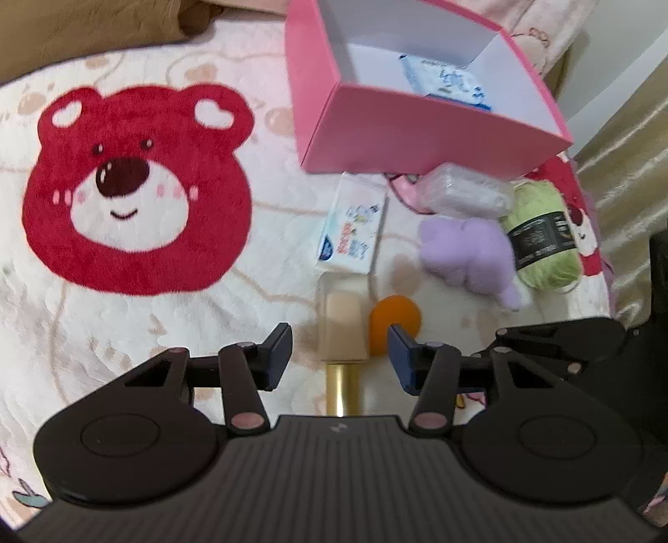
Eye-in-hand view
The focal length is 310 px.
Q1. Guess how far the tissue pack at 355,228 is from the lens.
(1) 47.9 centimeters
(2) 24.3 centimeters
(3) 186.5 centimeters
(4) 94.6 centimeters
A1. (2)

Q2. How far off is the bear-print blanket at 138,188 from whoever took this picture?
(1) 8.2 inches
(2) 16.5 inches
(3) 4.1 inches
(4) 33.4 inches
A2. (1)

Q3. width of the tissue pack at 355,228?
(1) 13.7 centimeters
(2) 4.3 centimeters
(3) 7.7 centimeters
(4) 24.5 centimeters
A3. (2)

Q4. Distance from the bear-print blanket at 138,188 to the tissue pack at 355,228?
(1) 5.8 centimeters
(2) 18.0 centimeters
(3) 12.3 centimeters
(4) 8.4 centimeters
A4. (2)

